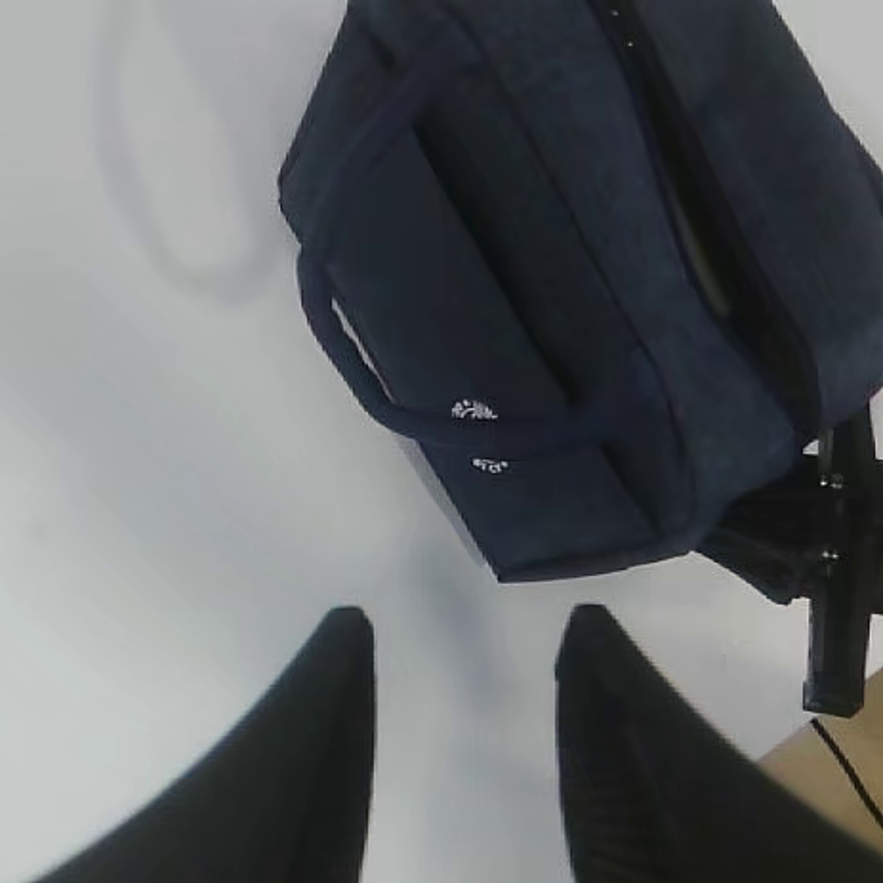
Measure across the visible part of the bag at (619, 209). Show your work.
True span: about 19.2 cm
Endpoints: (351, 388), (815, 79)
Span in pixels = sqrt((815 - 351)^2 + (388 - 79)^2) = 557 px
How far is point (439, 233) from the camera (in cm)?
33.4
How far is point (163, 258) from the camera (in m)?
0.429
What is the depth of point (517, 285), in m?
0.319
